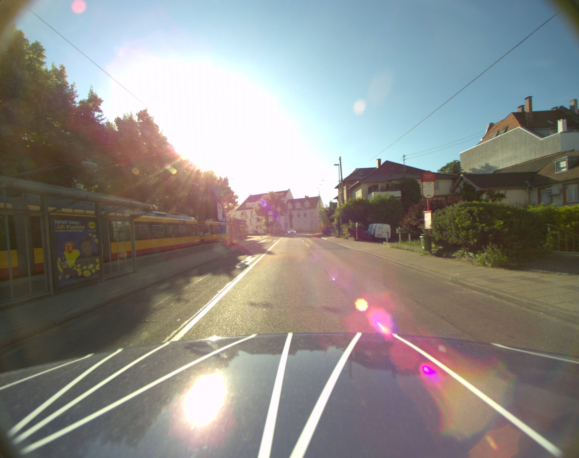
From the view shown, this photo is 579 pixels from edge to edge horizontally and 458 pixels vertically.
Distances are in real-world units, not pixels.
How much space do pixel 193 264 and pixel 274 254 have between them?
4.72 meters

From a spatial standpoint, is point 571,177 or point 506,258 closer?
point 506,258

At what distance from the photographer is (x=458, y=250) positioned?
759cm

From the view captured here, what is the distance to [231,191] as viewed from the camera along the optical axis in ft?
133

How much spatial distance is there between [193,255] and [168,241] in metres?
5.22

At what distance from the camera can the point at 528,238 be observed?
5.88 m

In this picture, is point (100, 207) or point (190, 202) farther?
point (190, 202)

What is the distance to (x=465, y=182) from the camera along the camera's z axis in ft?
85.5

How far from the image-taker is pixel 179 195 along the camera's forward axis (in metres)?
31.9

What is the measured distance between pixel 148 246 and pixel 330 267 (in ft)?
44.4

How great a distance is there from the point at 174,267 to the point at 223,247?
11482mm

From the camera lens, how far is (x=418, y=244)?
11905 millimetres

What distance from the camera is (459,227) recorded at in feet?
22.8

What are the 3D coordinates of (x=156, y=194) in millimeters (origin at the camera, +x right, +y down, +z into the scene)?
(-14215, -3871, 21567)

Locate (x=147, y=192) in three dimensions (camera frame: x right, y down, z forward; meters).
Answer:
(-15.24, -4.11, 21.69)

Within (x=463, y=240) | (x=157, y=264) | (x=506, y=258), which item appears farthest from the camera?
(x=157, y=264)

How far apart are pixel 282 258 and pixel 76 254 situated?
25.4ft

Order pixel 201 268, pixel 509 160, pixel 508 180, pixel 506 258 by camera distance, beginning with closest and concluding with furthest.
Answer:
pixel 506 258 → pixel 201 268 → pixel 508 180 → pixel 509 160

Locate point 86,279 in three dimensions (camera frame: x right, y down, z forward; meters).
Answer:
(-5.80, 1.37, 5.76)

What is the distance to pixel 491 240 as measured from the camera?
6042 mm

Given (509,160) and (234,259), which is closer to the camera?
(234,259)

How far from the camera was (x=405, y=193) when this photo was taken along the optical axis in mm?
25884

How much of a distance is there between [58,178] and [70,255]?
43.0ft
